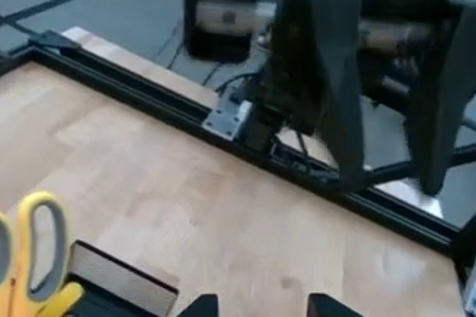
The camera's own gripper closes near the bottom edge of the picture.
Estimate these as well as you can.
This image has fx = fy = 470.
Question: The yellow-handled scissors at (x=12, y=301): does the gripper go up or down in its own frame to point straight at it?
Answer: down

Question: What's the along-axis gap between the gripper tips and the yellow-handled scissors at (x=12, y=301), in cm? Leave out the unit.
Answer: 14.4

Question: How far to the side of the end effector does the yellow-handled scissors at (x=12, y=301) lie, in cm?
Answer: 13.0 left

